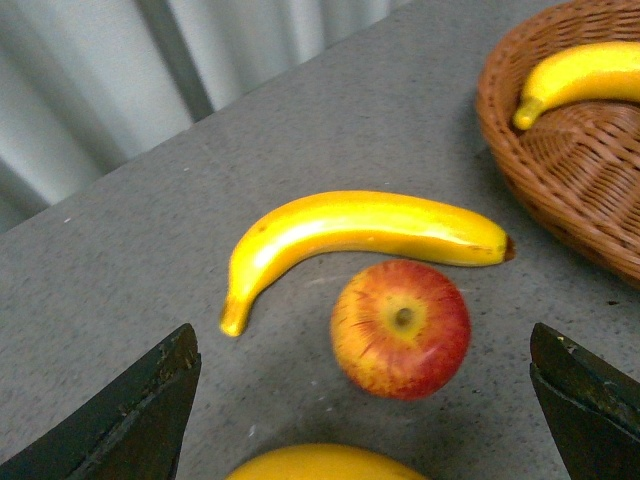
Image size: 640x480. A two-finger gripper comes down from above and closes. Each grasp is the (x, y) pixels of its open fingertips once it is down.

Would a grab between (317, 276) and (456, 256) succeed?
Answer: No

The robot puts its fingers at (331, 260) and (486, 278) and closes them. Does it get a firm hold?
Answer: No

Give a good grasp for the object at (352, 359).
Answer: [[316, 325], [486, 351]]

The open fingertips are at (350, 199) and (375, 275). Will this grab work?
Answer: Yes

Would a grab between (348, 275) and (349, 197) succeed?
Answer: Yes

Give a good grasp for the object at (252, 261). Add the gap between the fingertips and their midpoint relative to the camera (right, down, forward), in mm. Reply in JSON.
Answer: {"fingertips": [[320, 291], [330, 190]], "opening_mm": 87, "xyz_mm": [4, -7, 286]}

